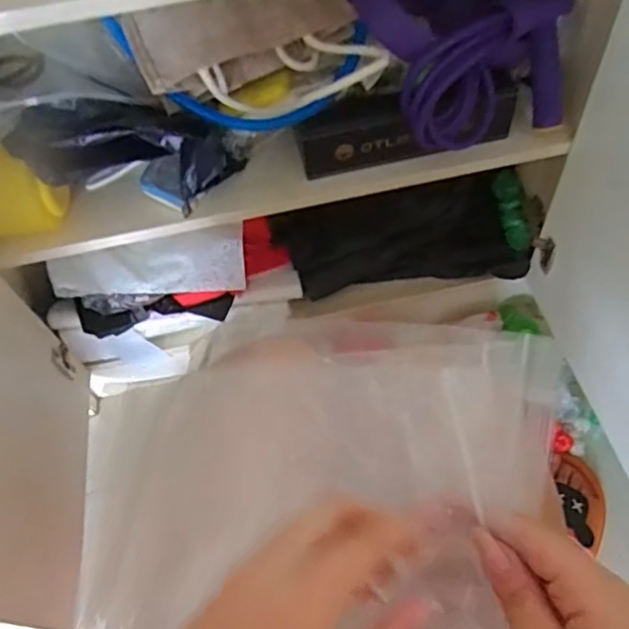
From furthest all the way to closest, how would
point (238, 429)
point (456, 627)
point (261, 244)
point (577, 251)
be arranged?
point (261, 244) → point (577, 251) → point (238, 429) → point (456, 627)

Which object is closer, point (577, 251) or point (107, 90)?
point (107, 90)

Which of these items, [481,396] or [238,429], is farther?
[238,429]

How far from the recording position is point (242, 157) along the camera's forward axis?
0.710 meters

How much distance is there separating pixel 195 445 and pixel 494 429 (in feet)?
0.693

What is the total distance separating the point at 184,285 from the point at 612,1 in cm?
57.0

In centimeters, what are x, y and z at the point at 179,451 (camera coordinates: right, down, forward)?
(-9.5, 9.6, 42.4)

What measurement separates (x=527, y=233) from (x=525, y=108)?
222mm

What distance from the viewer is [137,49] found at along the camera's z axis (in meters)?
0.607

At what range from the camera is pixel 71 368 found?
0.838m

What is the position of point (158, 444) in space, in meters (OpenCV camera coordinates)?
(-0.113, 0.095, 0.441)

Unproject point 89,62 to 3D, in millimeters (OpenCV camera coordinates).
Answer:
(-230, -257, 646)

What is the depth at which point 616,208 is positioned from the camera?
66.5 centimetres

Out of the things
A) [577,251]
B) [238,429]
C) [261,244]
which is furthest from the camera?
[261,244]

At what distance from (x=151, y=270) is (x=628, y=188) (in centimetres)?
57.0

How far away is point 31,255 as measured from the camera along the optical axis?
2.306 ft

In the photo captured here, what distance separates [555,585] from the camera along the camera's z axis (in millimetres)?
245

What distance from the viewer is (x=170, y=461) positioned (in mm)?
427

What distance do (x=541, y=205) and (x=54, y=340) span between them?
70.0 centimetres

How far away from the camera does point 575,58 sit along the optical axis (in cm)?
66.6

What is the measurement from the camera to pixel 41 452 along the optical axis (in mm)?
666

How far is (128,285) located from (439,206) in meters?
0.443

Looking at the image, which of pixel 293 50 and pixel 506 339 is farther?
pixel 293 50
